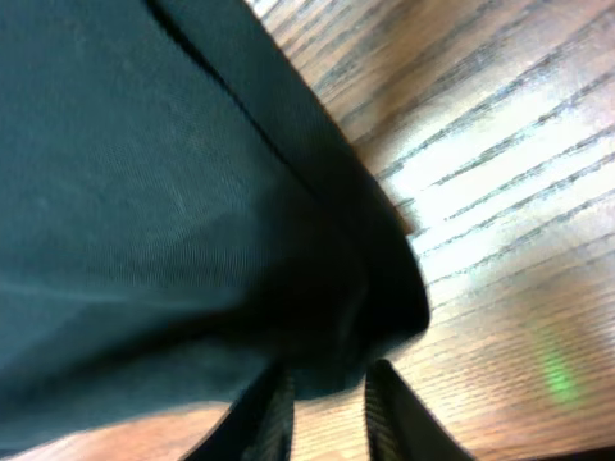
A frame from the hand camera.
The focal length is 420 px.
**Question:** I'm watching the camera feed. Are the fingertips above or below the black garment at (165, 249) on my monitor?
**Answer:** Below.

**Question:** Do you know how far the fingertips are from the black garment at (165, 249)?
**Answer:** 6.8 cm.

